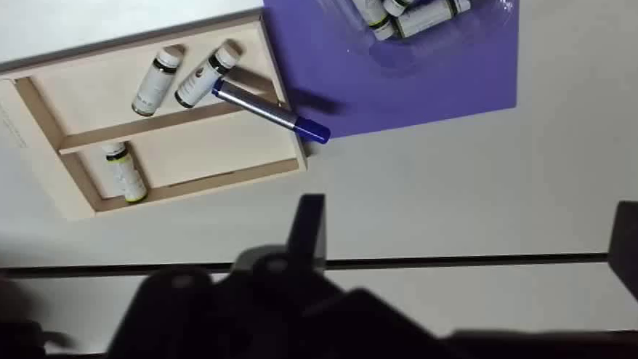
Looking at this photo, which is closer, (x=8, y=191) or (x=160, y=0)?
(x=160, y=0)

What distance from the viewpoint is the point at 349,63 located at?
0.569 m

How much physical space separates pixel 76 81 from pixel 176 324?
0.541 meters

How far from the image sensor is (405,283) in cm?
77.0

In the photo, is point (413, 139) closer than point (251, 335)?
No

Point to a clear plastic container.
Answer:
(406,59)

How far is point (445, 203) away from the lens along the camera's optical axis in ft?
2.255

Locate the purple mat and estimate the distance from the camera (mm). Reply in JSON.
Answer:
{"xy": [464, 94], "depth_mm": 593}

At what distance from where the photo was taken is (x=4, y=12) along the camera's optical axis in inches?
21.08

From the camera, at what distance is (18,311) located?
769 mm

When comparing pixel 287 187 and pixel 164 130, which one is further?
pixel 287 187

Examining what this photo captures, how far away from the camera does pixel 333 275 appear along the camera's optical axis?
29.71 inches

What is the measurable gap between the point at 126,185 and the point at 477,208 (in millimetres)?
432

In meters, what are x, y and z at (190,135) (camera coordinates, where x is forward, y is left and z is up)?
(0.615, 0.143, 0.050)

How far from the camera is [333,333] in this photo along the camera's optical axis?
3.55 inches

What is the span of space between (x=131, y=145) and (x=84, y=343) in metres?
0.357

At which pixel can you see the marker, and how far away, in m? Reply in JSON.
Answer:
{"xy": [264, 108], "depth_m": 0.552}

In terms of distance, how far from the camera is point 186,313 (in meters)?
0.102

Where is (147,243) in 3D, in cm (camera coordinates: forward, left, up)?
(70.8, 21.6, -8.0)

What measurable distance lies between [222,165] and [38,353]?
1.290 ft
